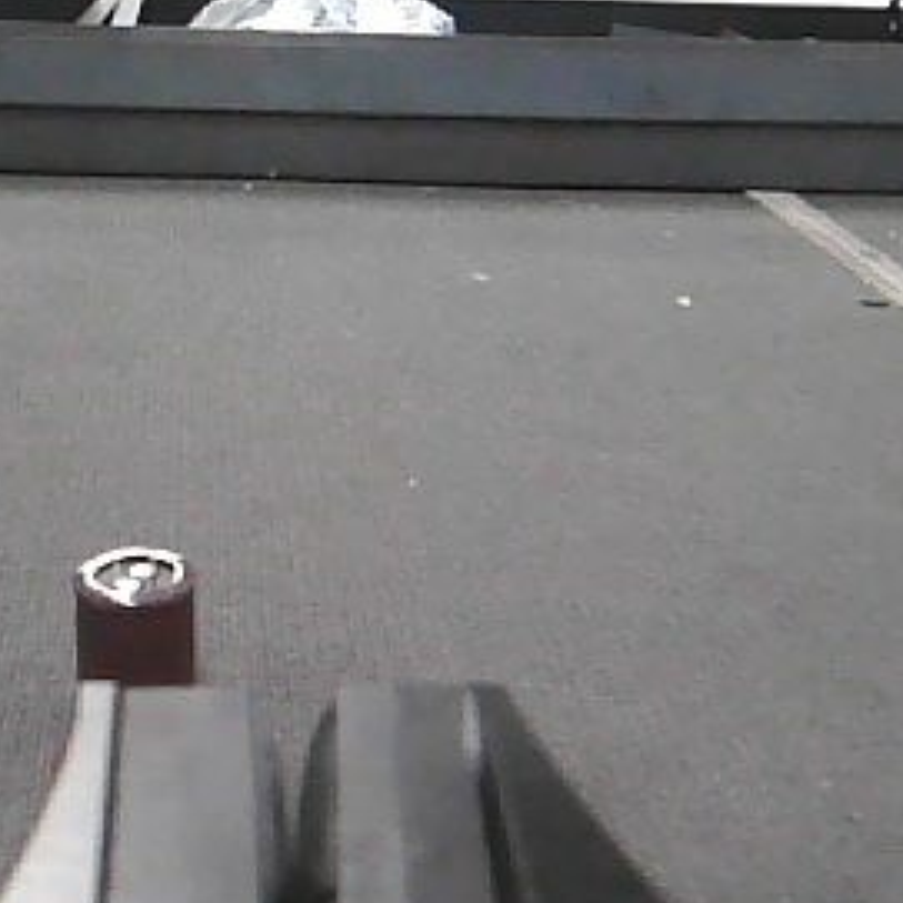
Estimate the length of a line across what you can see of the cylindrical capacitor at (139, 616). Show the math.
True size ≈ 2.9 cm
Edges: (74, 616), (194, 616)
Size in the image = 194 - 74 = 120 px
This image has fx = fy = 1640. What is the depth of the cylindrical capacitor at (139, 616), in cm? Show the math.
Depth = focal length * true size / size in the image = 1640 * 2.9 / 120 = 39.6 cm
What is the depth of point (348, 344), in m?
0.666
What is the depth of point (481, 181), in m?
0.914
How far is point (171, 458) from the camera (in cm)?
55.3
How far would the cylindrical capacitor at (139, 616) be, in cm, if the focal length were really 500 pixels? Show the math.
Depth = focal length * true size / size in the image = 500 * 2.9 / 120 = 12.1 cm
